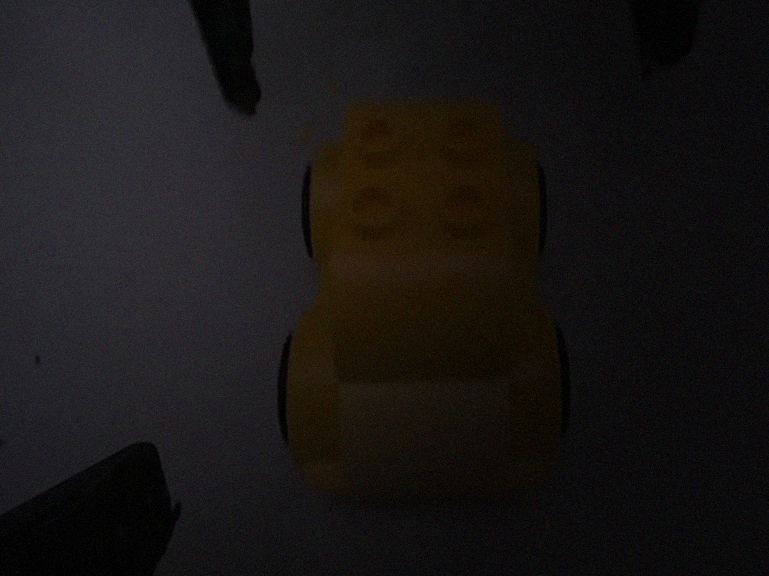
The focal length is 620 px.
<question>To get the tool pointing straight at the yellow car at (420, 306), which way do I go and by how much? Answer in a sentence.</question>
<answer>I'd say 0.009 meters to the left and 0.016 meters up.</answer>
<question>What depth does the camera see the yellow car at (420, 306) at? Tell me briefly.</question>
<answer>Maybe 0.109 meters.</answer>
